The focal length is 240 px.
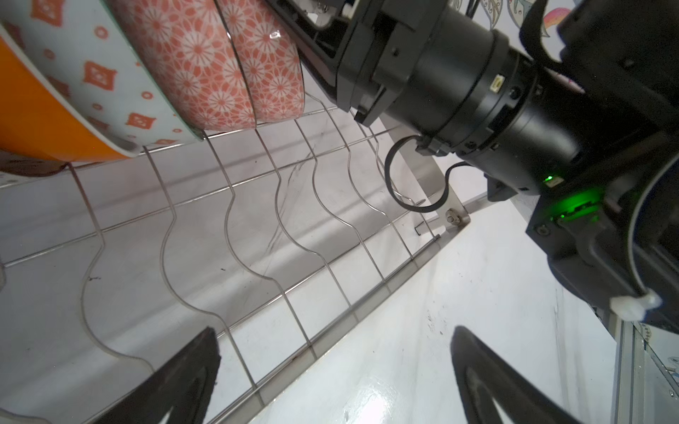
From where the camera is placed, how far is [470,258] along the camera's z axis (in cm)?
31.3

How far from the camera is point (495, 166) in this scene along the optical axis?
0.13 metres

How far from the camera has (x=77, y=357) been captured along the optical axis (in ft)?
0.47

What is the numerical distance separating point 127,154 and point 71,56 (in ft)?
0.16

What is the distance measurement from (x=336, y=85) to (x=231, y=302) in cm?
16.6

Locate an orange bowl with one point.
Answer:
(36, 121)

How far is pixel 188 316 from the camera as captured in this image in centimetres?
17.3

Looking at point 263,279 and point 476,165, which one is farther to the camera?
point 263,279

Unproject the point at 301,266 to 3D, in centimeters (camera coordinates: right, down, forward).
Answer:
(-3.2, 5.2, 21.8)

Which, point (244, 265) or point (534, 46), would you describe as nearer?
point (534, 46)

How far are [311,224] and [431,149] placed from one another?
0.440ft

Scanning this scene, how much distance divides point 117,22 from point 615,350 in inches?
26.11

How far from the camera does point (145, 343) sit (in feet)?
0.52

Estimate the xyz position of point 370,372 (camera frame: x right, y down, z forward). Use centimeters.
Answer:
(3.0, 14.0, 21.3)

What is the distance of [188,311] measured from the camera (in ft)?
0.57

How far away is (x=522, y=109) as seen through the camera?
0.370ft

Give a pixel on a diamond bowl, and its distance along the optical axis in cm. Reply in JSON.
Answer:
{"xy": [110, 80], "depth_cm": 10.3}

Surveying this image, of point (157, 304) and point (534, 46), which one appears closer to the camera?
point (534, 46)

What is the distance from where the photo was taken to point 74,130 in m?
0.10
